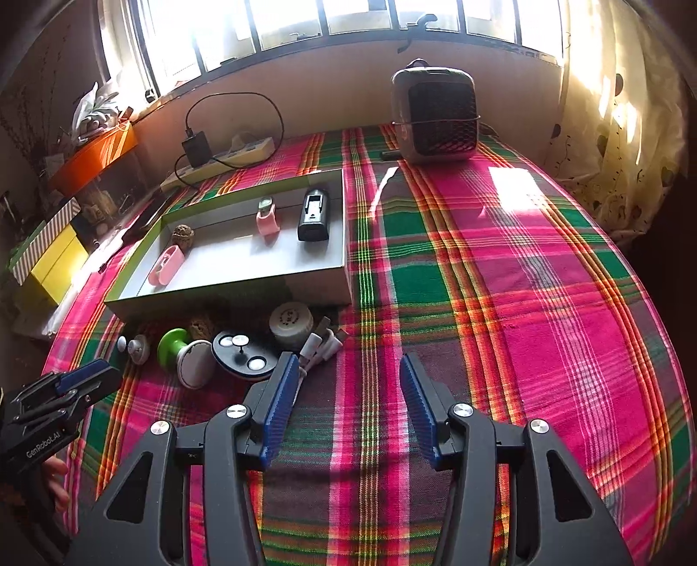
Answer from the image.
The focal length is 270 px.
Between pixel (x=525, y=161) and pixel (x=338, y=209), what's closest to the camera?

pixel (x=338, y=209)

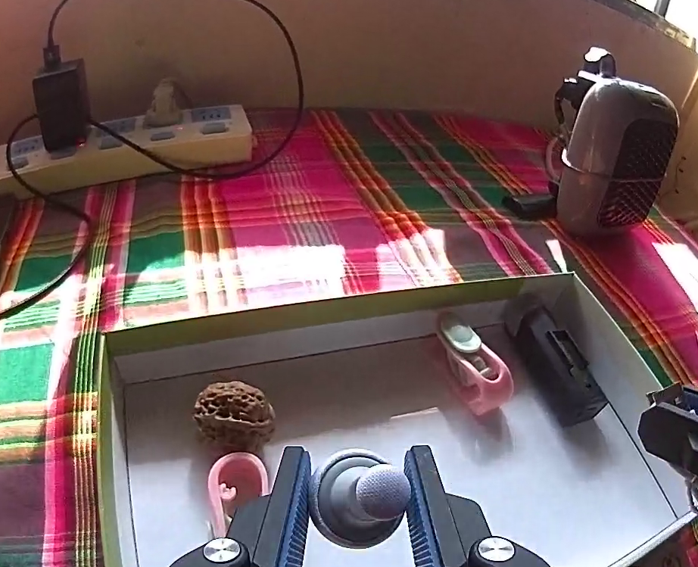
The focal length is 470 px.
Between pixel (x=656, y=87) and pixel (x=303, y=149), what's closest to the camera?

pixel (x=303, y=149)

